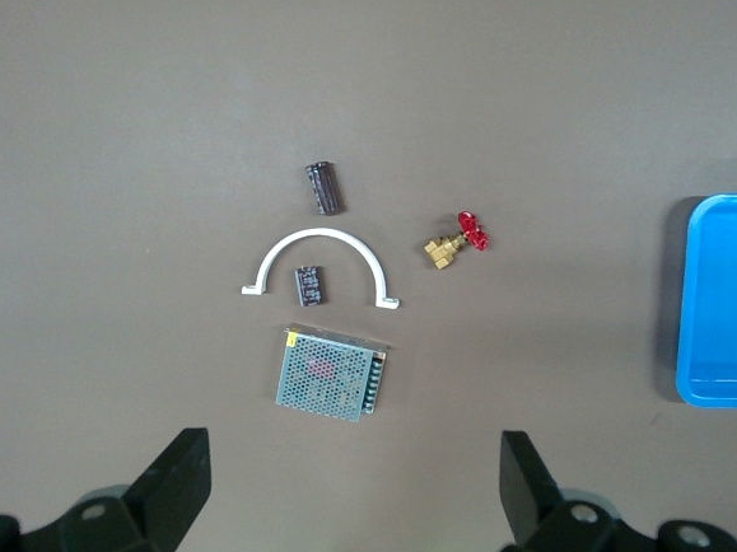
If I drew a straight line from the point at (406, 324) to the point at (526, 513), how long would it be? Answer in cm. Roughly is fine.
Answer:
52 centimeters
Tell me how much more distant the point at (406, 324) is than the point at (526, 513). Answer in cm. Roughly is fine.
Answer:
52 centimeters
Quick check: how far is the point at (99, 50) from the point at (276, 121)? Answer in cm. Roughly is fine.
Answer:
24 centimeters
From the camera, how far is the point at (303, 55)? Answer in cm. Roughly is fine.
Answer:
60 centimeters
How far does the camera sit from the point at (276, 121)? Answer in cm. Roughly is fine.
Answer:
62 centimeters
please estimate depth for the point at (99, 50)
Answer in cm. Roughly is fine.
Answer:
62 centimeters
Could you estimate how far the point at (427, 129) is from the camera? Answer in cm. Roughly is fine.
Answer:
60 centimeters
